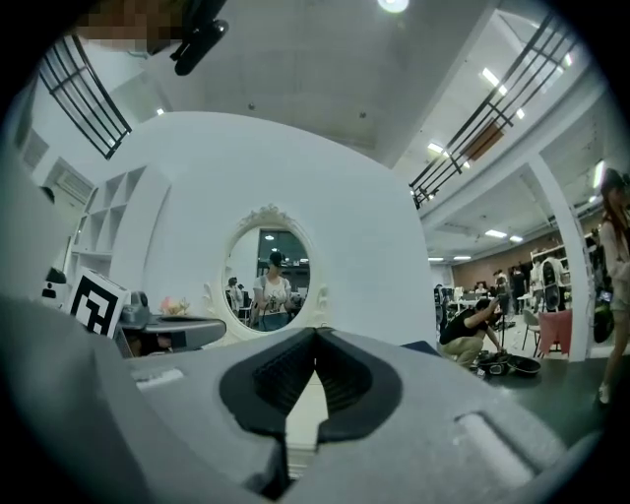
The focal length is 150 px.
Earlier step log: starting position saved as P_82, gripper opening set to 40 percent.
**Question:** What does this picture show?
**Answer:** It shows a fisheye view past your gripper's dark jaws toward an ornate oval mirror on a white wall, with people in a large indoor space to the right.

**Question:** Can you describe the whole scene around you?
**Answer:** Your gripper is in the foreground, facing a white wall with an ornate white-framed oval mirror that reflects a person in a light top. On the left are white cubby shelves and a black-and-white square marker, near a small surface. On the right, a person crouches on the floor and another stands at the edge, with more people, chairs and ceiling lights in the busy room behind them.

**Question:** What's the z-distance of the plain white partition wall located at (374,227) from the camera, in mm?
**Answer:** 904

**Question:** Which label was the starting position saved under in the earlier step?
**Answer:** The starting position was saved as P_82.

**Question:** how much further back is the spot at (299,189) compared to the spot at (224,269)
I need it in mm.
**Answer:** 183

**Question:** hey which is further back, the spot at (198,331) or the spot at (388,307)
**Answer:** spot at (388,307)

